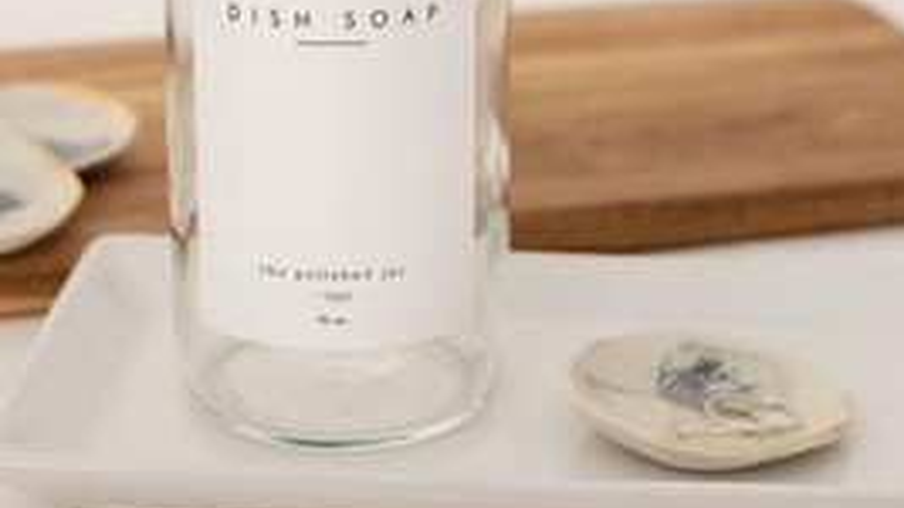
**depth of the white label at x=336, y=133
Answer in centimeters. No need to be exact.**
85

**What's the camera depth reading for the small white dish at x=705, y=401, in centimeters? No need to be exact.**
87

**How far does the clear glass bottle at x=340, y=1 lie from the point of view of this shot, in centimeters? No need to be exact.**
84

**Estimate depth: the surface at x=55, y=187. Answer in centimeters. No need to be exact.**
101

**If you measured straight from the clear glass bottle at x=340, y=1 to the surface at x=55, y=187 with a ruler, what would you get, in centimeters? No need to be exact.**
20

**distance from the white label at x=336, y=133 to the small white dish at x=705, y=401, in centimeters? No need to be exact.**
10

**The surface at x=309, y=286 is how far from the camera, in centimeters? No need to be exact.**
85

**The surface at x=319, y=89 is how far from the camera, in centimeters? No need to be exact.**
85

